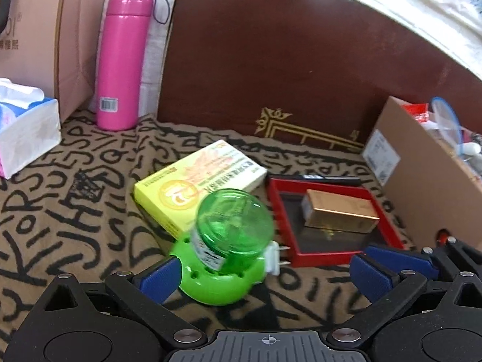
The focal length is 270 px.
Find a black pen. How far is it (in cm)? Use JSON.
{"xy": [328, 178], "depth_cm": 32.9}
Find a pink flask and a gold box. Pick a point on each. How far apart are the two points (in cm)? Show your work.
Pink flask: at (122, 62), depth: about 28.2 cm
Gold box: at (339, 213), depth: about 26.7 cm
Offset in the image plane: about 31.8 cm
Depth offset = 28.2 - 26.7 = 1.5 cm
Total distance = sqrt(offset in the image plane^2 + depth offset^2) = sqrt(31.8^2 + 1.5^2) = 31.8 cm
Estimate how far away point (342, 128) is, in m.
0.44
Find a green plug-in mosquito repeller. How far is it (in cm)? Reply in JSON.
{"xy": [225, 247], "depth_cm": 13.8}
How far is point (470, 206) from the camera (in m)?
0.23
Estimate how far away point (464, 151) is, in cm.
33.2
